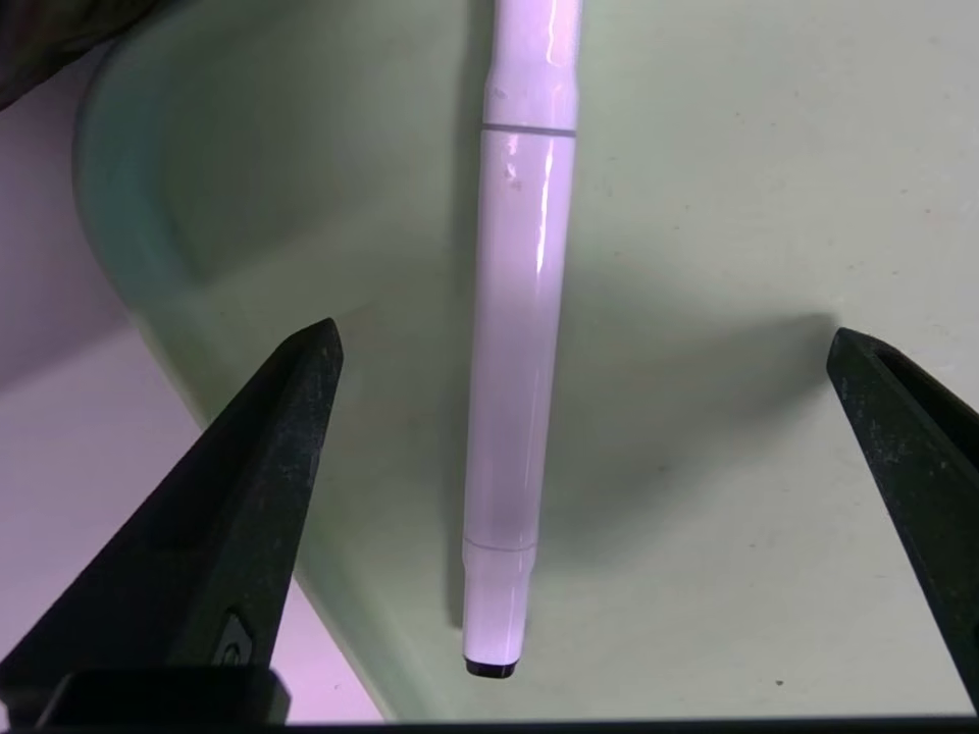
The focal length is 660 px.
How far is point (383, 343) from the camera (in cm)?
13.6
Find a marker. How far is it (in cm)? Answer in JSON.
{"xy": [513, 356], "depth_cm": 12.2}
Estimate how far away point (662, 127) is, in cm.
12.0
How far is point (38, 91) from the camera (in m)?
0.127
